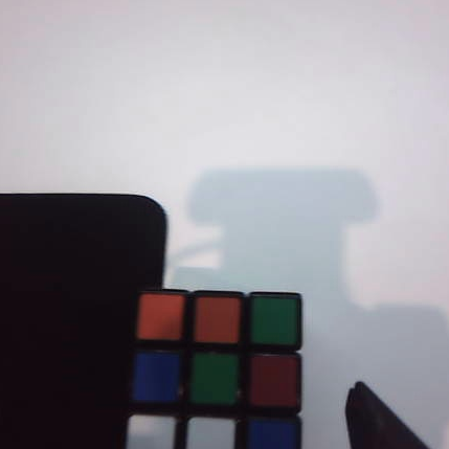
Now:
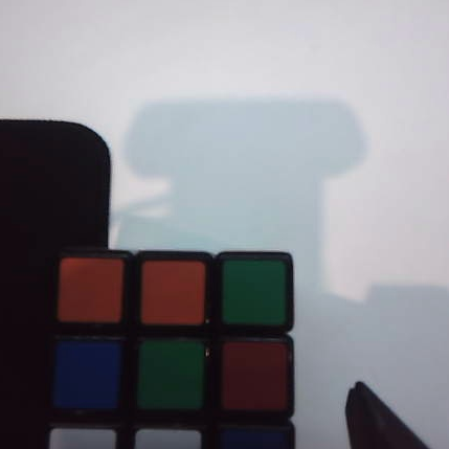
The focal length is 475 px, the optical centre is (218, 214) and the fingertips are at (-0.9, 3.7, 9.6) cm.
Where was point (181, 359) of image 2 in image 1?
[221, 367]
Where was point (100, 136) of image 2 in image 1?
[161, 206]
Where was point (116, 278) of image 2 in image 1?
[178, 309]
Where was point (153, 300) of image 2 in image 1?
[203, 325]
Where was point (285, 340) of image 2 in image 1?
[295, 356]
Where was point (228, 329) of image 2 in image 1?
[255, 347]
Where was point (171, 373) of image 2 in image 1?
[214, 377]
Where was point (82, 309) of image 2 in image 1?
[154, 330]
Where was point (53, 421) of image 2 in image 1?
[132, 409]
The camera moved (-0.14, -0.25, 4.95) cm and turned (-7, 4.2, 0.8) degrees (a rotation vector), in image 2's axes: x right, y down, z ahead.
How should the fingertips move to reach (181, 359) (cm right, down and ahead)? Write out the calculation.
Same point in image 1: (221, 367)
Lens distortion: small
Corrected for the turn = (221, 367) rotated by (7, -4.2, -0.8) degrees = (188, 305)
Disparity in y = 305 − 359 = -54 px
Pixels from centre = 305 − 214 = 91 px
Depth = (focal length × move down − pixels from centre × move ahead) / disparity = (475 × (-0.25) − 91 × 4.95) / (-54) = (-118.75 − 450.45) / (-54) = -569.2 / (-54) = 10.5 cm
Right of the camera = (x − centre x) × depth / focal length = (181 − 218) × 10.5 / 475 = -0.8 cm
Down from the camera = (y − centre y) × depth / focal length = (359 − 214) × 10.5 / 475 = 3.2 cm
Offset = (right, down, depth) − fingertips = (-0.8, 3.2, 10.5) − (-0.9, 3.7, 9.6) = (0.1, -0.5, 0.9) cm
If I closed now, would that point be between the fingertips? maybe
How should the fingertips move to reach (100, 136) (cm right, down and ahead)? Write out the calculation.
Same point in image 1: (161, 206)
Lens distortion: small
Corrected for the turn = (161, 206) rotated by (7, -4.2, -0.8) degrees = (124, 148)
Disparity in x = 124 − 100 = 24 px
Pixels from centre = 124 − 218 = -94 px
Depth = (focal length × move right − pixels from centre × move ahead) / disparity = (475 × (-0.14) − (-94) × 4.95) / 24 = (-66.5 − (-465.3)) / 24 = 398.8 / 24 = 16.6 cm
Right of the camera = (x − centre x) × depth / focal length = (100 − 218) × 16.6 / 475 = -4.1 cm
Down from the camera = (y − centre y) × depth / focal length = (136 − 214) × 16.6 / 475 = -2.7 cm
Offset = (right, down, depth) − fingertips = (-4.1, -2.7, 16.6) − (-0.9, 3.7, 9.6) = (-3.2, -6.4, 7.0) cm
If I closed now, would that point be between the fingertips? no
